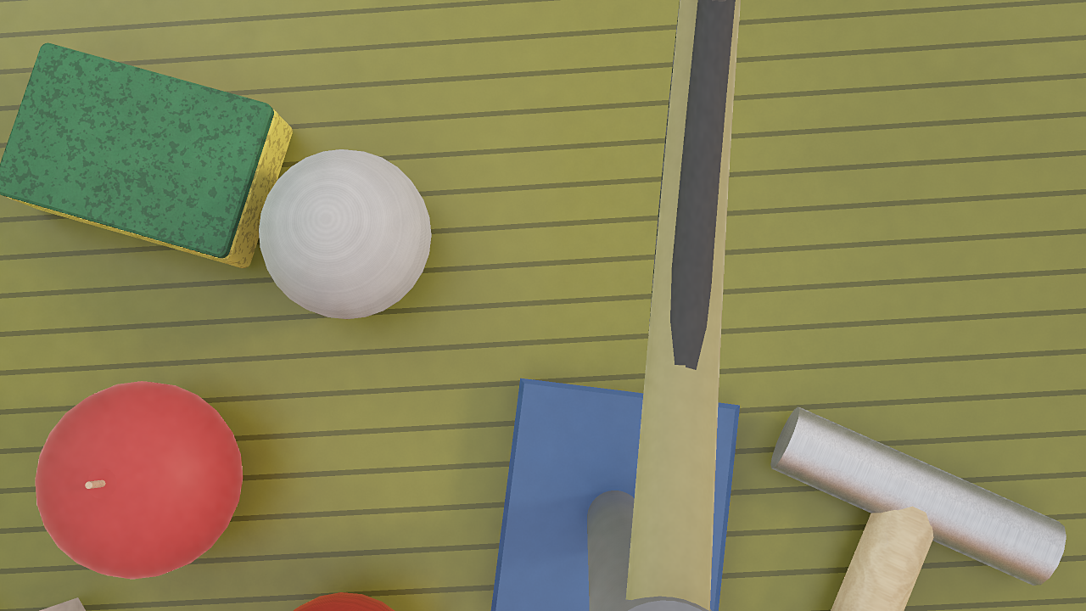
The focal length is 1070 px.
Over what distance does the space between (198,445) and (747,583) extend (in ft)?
0.730

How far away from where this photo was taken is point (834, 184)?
17.73 inches

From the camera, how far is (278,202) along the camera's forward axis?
39.8 cm

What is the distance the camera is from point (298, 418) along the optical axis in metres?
0.448

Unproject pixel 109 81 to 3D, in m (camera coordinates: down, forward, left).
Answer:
(-0.090, 0.432, 0.175)

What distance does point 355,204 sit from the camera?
39.1cm

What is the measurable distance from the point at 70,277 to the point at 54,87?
81 millimetres

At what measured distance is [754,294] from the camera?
0.447 m

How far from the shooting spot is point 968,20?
456 millimetres

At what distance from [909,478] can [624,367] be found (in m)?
0.119

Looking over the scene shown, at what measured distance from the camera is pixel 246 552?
44.3 centimetres

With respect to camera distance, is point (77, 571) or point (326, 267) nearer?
point (326, 267)

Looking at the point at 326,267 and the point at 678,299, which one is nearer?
the point at 678,299

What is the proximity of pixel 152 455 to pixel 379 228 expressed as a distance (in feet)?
0.378

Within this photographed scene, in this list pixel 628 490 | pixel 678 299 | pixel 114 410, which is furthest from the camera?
pixel 628 490

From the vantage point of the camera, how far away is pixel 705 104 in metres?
0.208

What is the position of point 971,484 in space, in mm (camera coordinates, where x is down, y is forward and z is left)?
(70, 419, -168)
